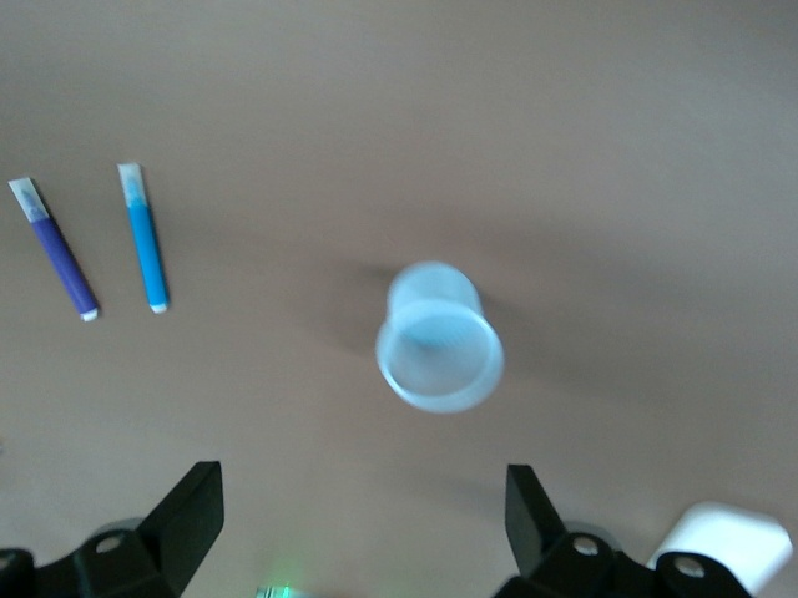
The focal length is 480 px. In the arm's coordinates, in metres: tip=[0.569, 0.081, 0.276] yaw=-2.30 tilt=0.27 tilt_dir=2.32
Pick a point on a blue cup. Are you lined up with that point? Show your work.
Blue cup: pixel (439, 349)
Spot straight below the gripper: (394, 250)
Error right in the picture: about 0.041 m
Error up in the picture: about -0.091 m
Picture right, in the arm's axes = (cos(yaw), sin(yaw)) = (cos(-2.30), sin(-2.30)) = (-0.666, -0.746)
Picture up, in the arm's axes = (-sin(yaw), cos(yaw)) = (0.746, -0.666)
Move = error right * picture right + error up * picture up = 0.041 * (-0.666, -0.746) + (-0.091) * (0.746, -0.666) = (-0.095, 0.030) m
Goal = tip + move = (0.569, 0.081) + (-0.095, 0.030) = (0.474, 0.111) m
Length of the move = sqrt((-0.095)^2 + 0.030^2) = 0.100 m
Lined up (within 0.02 m)? 0.100 >= 0.02, so no
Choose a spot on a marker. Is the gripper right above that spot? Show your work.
Marker: pixel (45, 229)
Spot straight below the gripper: (394, 250)
Error right in the picture: about -0.300 m
Error up in the picture: about 0.023 m
Picture right, in the arm's axes = (cos(yaw), sin(yaw)) = (cos(-2.30), sin(-2.30)) = (-0.666, -0.746)
Picture up, in the arm's axes = (-sin(yaw), cos(yaw)) = (0.746, -0.666)
Move = error right * picture right + error up * picture up = -0.300 * (-0.666, -0.746) + 0.023 * (0.746, -0.666) = (0.217, 0.208) m
Goal = tip + move = (0.569, 0.081) + (0.217, 0.208) = (0.786, 0.289) m
Length of the move = sqrt(0.217^2 + 0.208^2) = 0.301 m
Lined up (within 0.02 m)? 0.301 >= 0.02, so no
